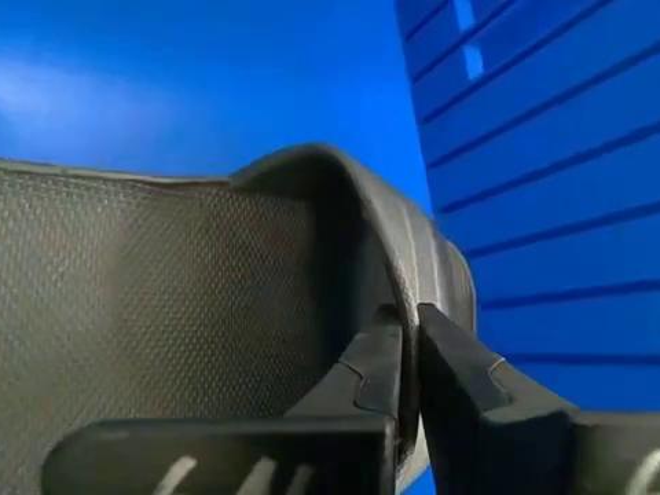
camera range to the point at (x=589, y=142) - 20.2 centimeters
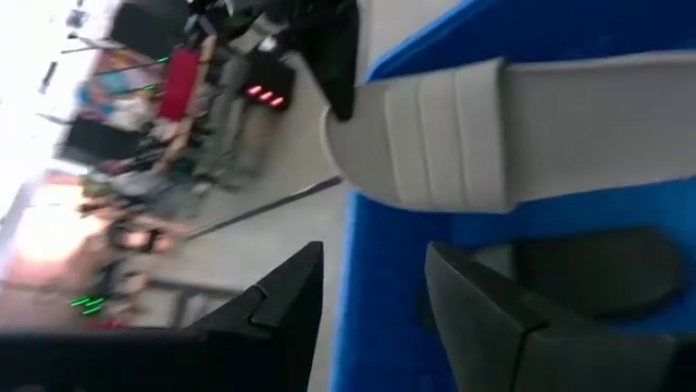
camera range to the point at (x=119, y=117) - 344.7 centimeters
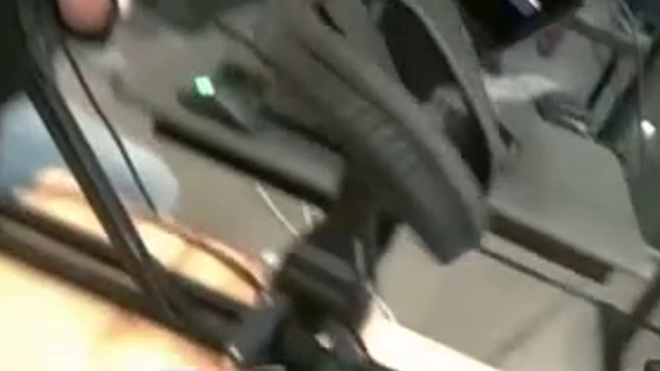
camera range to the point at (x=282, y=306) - 76.1 centimeters
